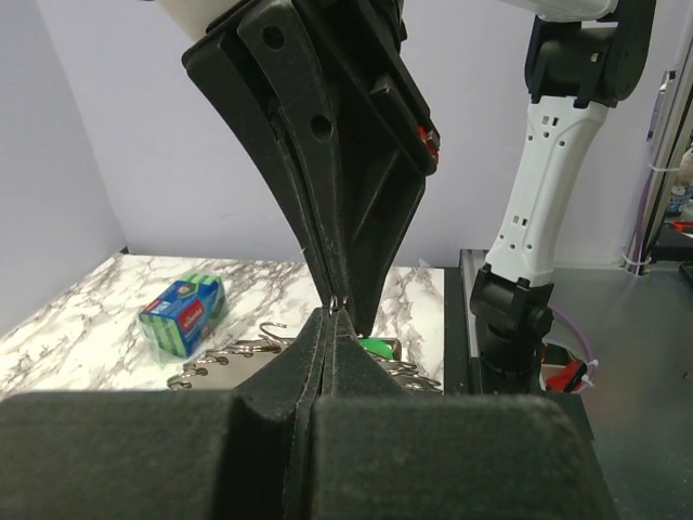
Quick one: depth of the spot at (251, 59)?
0.154 meters

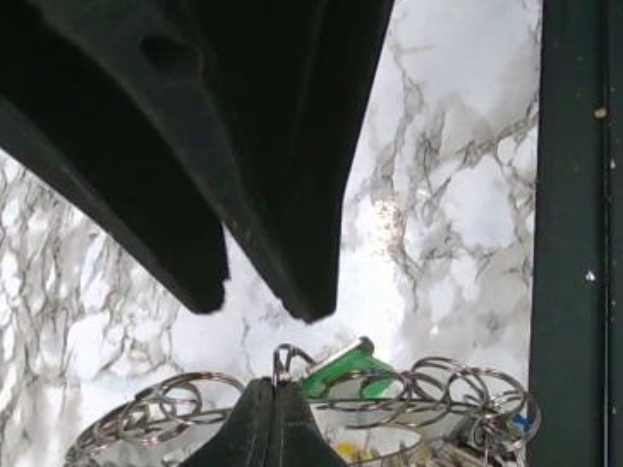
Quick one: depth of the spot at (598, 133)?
0.391 meters

